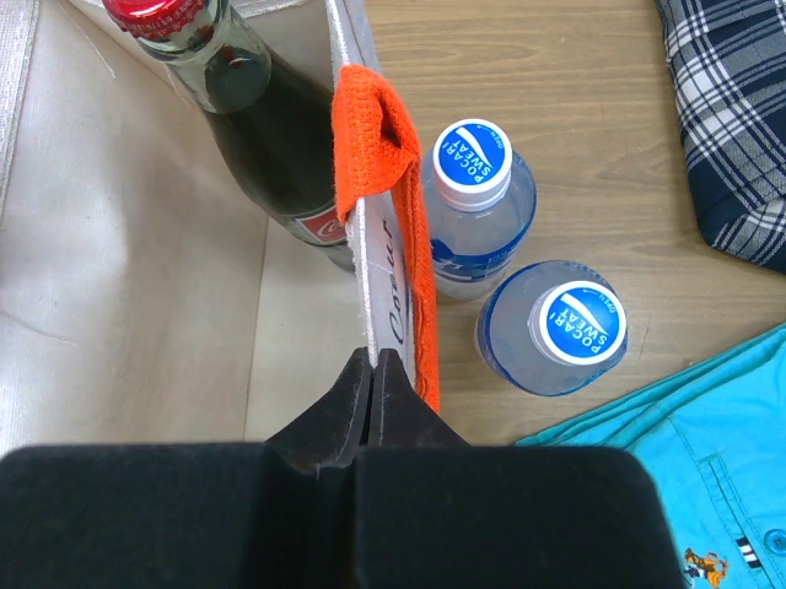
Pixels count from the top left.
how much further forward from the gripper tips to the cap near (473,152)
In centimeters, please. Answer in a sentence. Along the gripper's pointing direction, the cap near (473,152) lies ahead of the fingertips by 7.5 centimeters.
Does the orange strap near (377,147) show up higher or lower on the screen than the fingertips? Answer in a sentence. In the photo, the orange strap near (377,147) appears higher than the fingertips.
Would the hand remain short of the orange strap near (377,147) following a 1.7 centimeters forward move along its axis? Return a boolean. true
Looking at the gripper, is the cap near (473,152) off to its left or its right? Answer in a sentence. For alignment with the cap near (473,152), the direction of travel is right.
